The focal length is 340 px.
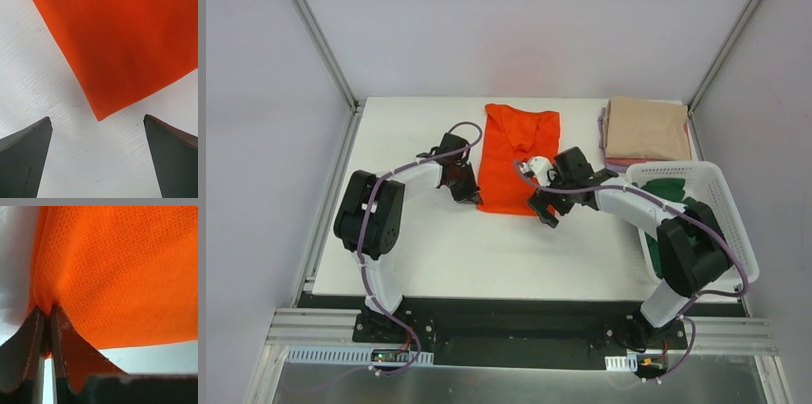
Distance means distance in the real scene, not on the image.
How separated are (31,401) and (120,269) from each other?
0.09m

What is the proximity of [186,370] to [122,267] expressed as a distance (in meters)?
0.17

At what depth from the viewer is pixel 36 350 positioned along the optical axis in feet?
0.32

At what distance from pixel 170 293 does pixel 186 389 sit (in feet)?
0.51

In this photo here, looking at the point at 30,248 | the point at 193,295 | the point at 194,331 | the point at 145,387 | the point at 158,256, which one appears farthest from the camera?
the point at 194,331

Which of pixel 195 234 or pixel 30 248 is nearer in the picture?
pixel 30 248

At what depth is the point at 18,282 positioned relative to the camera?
144mm

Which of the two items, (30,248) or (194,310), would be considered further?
(194,310)

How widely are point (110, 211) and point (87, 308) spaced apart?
0.05 m

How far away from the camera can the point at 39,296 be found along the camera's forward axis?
0.469ft

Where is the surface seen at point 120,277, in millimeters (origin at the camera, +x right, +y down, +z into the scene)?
(9, -13, 157)

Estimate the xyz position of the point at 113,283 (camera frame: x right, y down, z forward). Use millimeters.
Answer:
(6, -10, 158)

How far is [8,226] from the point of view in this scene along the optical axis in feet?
0.40

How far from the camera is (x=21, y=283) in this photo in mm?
145

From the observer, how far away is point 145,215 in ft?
0.47

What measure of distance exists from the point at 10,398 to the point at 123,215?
0.11 m

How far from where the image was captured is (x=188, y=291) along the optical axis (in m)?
0.19

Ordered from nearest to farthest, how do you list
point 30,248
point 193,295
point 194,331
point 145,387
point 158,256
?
point 145,387 → point 30,248 → point 158,256 → point 193,295 → point 194,331

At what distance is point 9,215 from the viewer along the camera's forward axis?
12.0cm

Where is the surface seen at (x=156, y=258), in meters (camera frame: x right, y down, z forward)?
(0.026, -0.022, 0.161)

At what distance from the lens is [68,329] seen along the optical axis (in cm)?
11.3

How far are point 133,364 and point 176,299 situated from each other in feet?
0.23

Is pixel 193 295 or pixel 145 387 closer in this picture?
pixel 145 387
